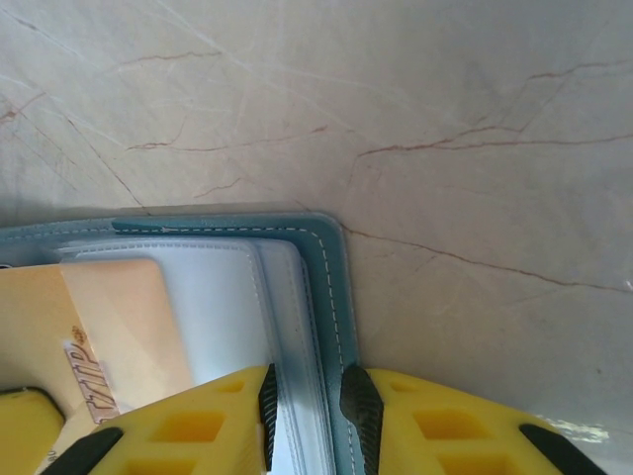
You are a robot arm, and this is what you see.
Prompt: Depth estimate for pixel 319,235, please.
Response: 7.9 centimetres.

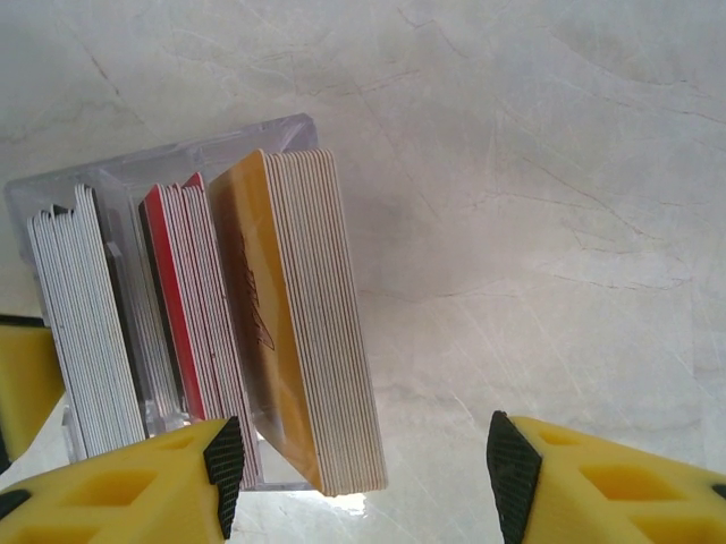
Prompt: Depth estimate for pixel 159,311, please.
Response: 13.1 centimetres.

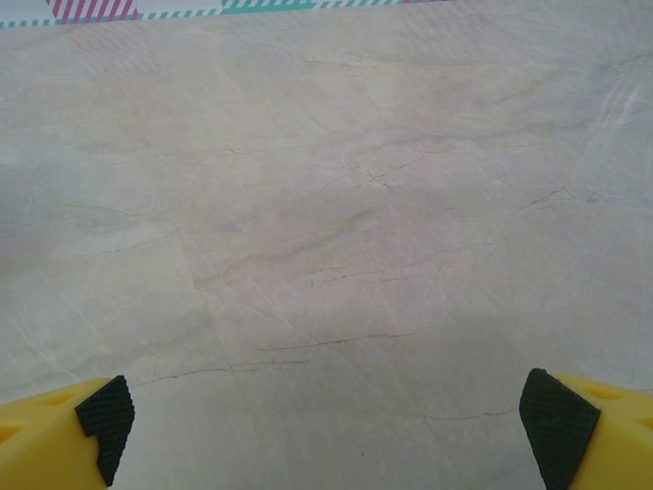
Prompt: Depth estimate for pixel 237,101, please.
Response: 27.8 centimetres.

